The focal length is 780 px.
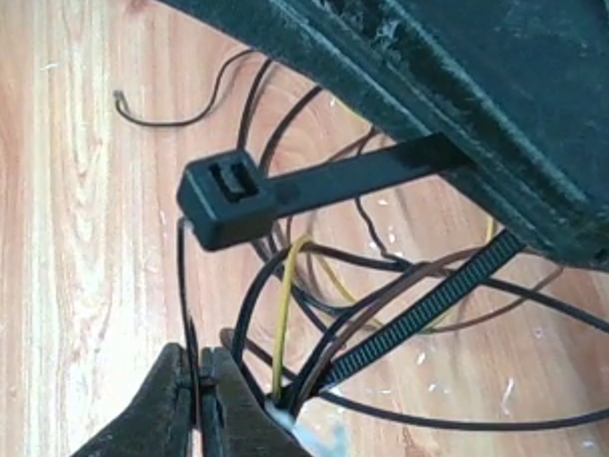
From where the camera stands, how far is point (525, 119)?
0.086 m

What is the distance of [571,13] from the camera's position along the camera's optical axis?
0.096m

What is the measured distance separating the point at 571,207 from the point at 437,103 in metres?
0.019

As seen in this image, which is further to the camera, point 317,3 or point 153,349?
point 153,349

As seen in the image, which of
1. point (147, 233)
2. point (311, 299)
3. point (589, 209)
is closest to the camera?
point (589, 209)

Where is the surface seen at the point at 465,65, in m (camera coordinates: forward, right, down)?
(0.087, 0.017, -0.017)

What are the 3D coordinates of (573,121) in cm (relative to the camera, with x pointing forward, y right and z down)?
(8.6, 2.8, -1.1)

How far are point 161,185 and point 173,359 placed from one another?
21.9 centimetres

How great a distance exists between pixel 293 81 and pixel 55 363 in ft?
0.526

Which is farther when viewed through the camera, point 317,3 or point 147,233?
point 147,233

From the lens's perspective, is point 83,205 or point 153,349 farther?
point 83,205

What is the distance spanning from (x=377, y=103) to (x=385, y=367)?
7.79 inches

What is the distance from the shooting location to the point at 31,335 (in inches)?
12.75

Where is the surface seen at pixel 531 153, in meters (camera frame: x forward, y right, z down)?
(0.086, 0.024, -0.008)

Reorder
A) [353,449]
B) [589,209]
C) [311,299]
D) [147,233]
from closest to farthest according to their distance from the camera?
[589,209] < [353,449] < [311,299] < [147,233]

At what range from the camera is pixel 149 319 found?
314 mm

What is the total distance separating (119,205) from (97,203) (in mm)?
12

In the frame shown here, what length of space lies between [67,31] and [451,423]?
10.72 inches

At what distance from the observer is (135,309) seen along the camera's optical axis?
1.042 feet

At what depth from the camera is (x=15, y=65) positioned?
0.396 meters

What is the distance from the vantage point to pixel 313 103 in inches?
13.44

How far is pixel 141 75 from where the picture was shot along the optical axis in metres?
0.371

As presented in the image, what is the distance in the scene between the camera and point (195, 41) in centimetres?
37.3
